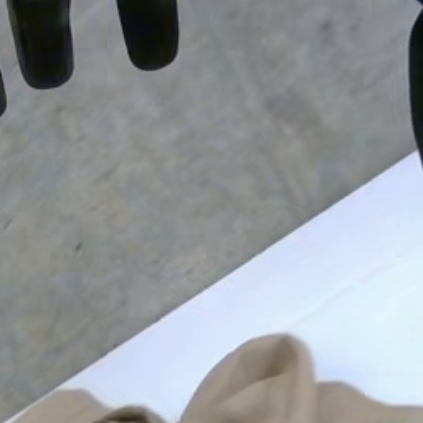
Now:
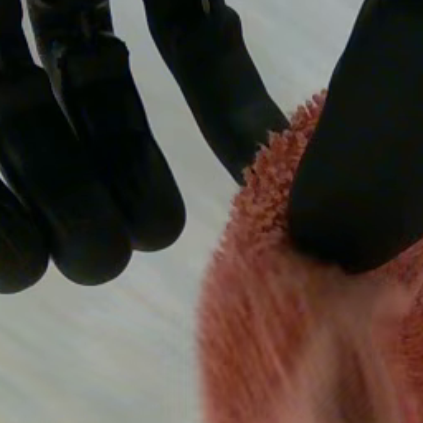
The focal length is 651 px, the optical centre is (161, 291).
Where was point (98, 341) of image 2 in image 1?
[93, 177]
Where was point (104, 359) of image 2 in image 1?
[93, 197]
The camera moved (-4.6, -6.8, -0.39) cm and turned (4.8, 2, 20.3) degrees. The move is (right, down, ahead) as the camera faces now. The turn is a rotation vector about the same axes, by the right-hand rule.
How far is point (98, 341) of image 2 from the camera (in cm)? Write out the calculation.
Same point in image 1: (93, 177)
Lens distortion: small
Corrected for the turn = (93, 177) rotated by (-4.8, -2, -20.3) degrees = (45, 265)
Parallax in y = 265 - 341 = -76 px
Pixels from centre = 265 - 291 = -26 px
Depth = (focal length × move down - pixels from centre × move ahead) / parallax = (651 × (-6.8) - (-26) × (-0.39)) / (-76) = (-4426.8 - 10.14) / (-76) = -4436.94 / (-76) = 58.4 cm
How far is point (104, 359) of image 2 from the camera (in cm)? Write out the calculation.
Same point in image 1: (93, 197)
Lens distortion: small
Corrected for the turn = (93, 197) rotated by (-4.8, -2, -20.3) degrees = (52, 284)
Parallax in y = 284 - 359 = -75 px
Pixels from centre = 284 - 291 = -7 px
Depth = (focal length × move down - pixels from centre × move ahead) / parallax = (651 × (-6.8) - (-7) × (-0.39)) / (-75) = (-4426.8 - 2.73) / (-75) = -4429.53 / (-75) = 59.1 cm
